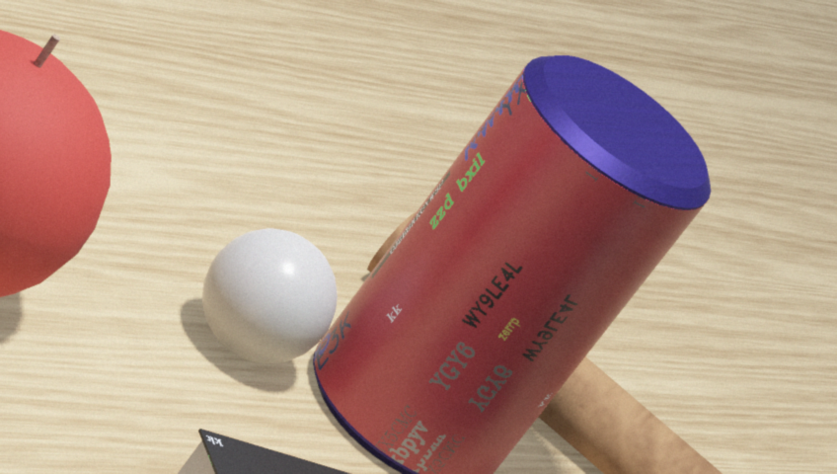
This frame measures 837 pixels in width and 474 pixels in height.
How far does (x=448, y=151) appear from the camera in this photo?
1.34m

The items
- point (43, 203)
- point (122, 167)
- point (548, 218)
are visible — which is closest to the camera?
point (43, 203)

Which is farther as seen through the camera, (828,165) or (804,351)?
(828,165)

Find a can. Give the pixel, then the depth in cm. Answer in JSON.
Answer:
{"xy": [510, 270], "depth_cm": 110.6}

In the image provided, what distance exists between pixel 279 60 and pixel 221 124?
0.236 feet

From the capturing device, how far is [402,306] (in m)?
1.13

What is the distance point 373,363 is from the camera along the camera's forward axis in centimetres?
113.2

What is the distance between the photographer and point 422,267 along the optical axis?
112.2 cm

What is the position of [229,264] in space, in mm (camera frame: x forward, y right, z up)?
(1123, -55, -8)

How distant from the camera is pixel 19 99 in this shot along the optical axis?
103.1 centimetres

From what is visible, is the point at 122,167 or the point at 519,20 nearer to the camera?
the point at 122,167

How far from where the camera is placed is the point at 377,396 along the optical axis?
3.712 feet

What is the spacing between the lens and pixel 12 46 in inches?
41.23

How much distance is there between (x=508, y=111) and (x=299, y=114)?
0.20 meters

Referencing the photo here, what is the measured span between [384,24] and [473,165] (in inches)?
11.48

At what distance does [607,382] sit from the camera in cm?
121.2

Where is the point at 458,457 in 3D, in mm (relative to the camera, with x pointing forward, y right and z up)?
(1138, 12, -65)

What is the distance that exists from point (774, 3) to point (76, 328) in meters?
0.64
